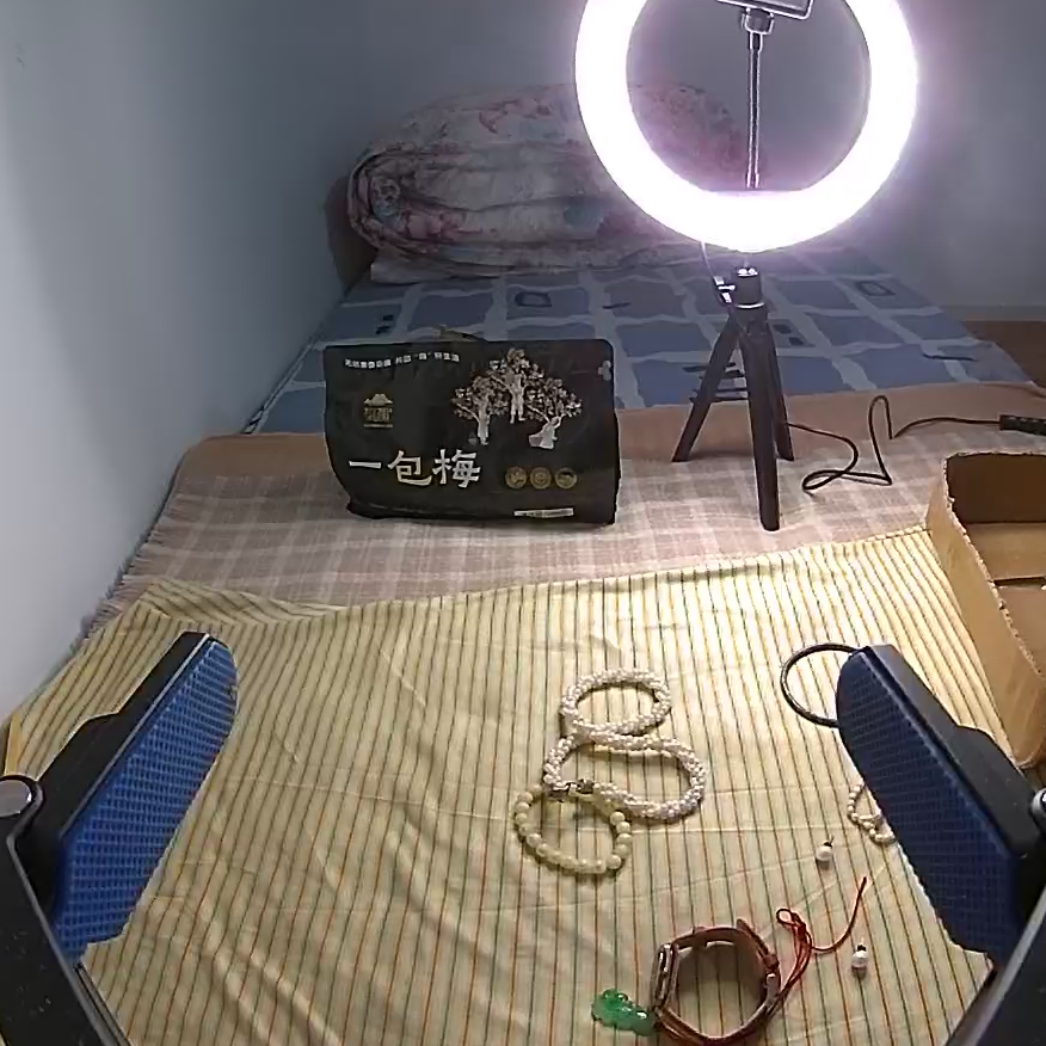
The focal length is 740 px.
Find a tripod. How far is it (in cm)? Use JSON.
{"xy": [749, 320], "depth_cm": 55.6}
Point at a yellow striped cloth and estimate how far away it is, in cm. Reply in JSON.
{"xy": [344, 973], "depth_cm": 27.0}
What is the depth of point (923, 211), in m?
1.763
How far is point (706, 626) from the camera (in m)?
0.471
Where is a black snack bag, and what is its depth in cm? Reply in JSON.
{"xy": [437, 429], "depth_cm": 58.4}
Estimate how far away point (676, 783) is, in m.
0.365
